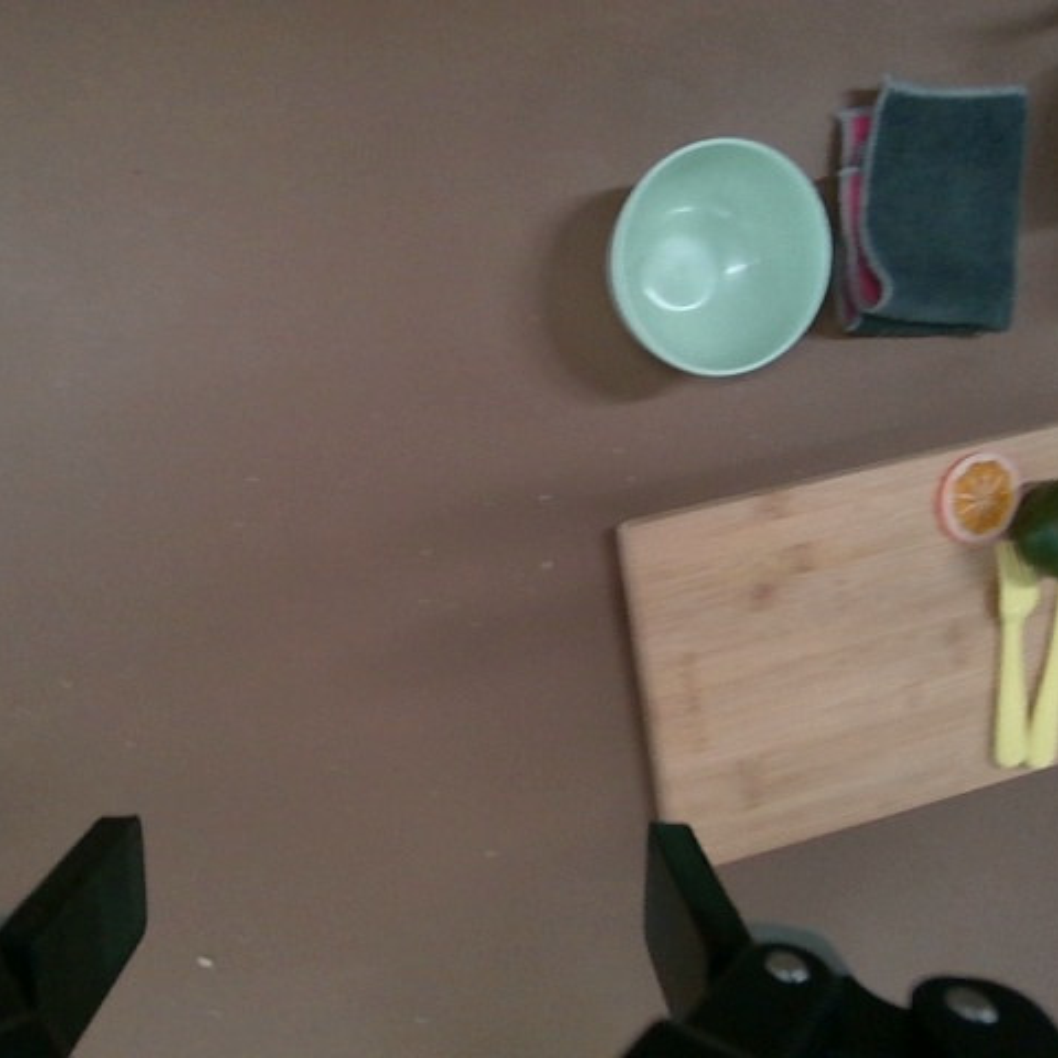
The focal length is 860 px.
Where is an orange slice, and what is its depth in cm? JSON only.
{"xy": [979, 490], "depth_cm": 53.2}
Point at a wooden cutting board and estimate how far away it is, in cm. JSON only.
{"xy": [814, 629], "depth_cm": 53.5}
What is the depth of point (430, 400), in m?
0.486
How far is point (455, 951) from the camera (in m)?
0.553
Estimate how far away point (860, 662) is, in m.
0.545
